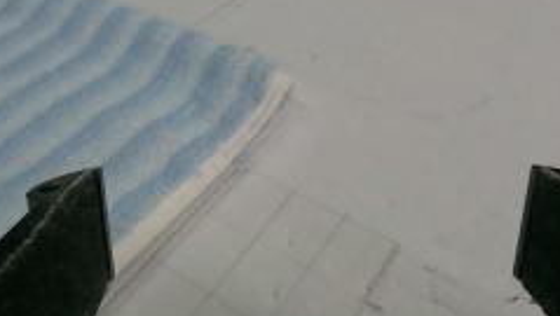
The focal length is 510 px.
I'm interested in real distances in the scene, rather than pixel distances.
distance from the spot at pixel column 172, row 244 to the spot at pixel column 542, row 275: 10.6 centimeters.
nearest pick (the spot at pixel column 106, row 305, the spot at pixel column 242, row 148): The spot at pixel column 106, row 305.
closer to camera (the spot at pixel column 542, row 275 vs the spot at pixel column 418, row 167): The spot at pixel column 542, row 275.
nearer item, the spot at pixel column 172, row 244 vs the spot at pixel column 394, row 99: The spot at pixel column 172, row 244.
